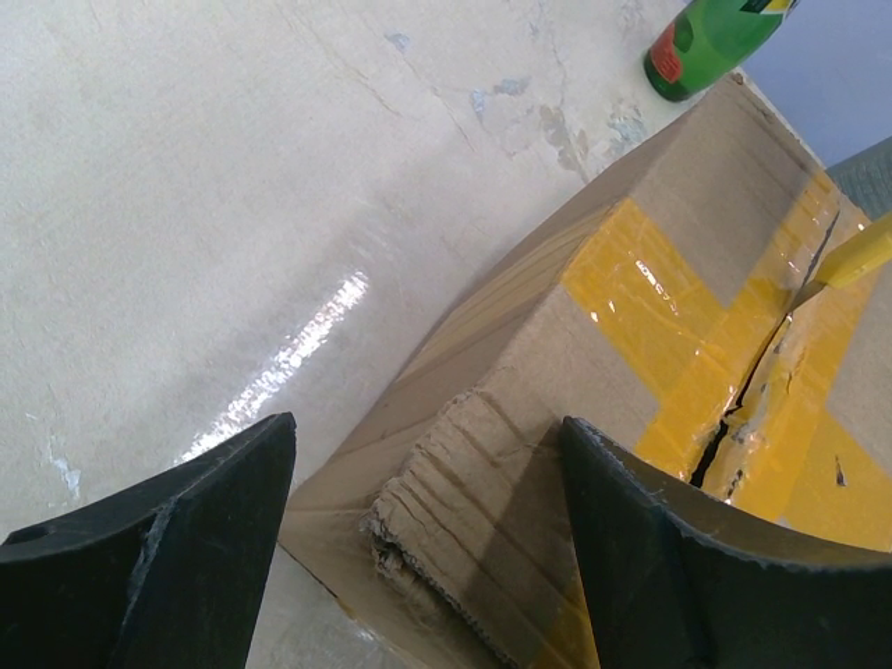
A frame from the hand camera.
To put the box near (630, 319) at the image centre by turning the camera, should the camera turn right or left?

right

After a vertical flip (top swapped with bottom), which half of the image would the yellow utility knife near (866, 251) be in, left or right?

right

